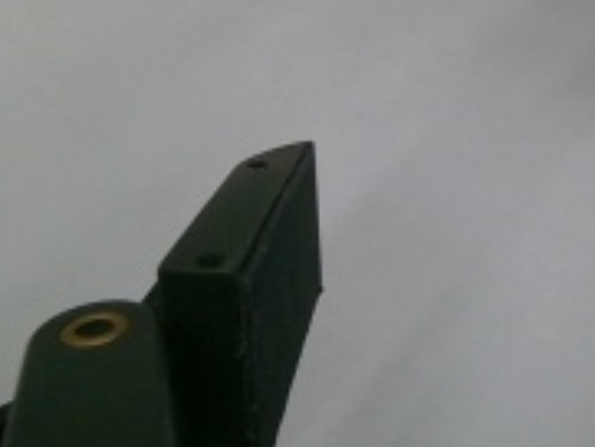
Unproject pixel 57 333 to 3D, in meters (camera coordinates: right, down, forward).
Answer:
(-0.023, 0.011, 0.077)

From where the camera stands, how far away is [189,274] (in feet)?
0.251

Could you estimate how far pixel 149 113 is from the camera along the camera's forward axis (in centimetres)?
19.2

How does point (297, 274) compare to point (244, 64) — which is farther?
point (244, 64)

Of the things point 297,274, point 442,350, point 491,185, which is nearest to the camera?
point 297,274

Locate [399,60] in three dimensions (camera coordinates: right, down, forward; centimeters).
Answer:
(3.0, -4.7, 20.4)

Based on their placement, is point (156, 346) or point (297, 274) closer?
point (156, 346)

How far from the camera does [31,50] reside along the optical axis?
0.659 feet

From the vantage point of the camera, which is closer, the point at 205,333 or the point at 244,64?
the point at 205,333

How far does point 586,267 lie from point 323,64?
92mm

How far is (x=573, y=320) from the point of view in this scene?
0.549 feet

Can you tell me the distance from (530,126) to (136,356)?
15.2 cm

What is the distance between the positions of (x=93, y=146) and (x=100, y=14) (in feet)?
0.143

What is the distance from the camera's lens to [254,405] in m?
0.079

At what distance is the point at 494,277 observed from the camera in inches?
6.80

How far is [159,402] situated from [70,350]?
1.3 cm

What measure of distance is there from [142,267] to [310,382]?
1.83 inches

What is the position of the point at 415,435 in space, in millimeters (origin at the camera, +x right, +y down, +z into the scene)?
(26, 46, 155)

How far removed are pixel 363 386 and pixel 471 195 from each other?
5.8cm

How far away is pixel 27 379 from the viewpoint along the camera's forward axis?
71mm

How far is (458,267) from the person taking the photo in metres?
0.174

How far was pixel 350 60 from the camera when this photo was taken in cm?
20.3

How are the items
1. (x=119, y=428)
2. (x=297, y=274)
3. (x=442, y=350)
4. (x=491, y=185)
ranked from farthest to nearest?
(x=491, y=185) → (x=442, y=350) → (x=297, y=274) → (x=119, y=428)
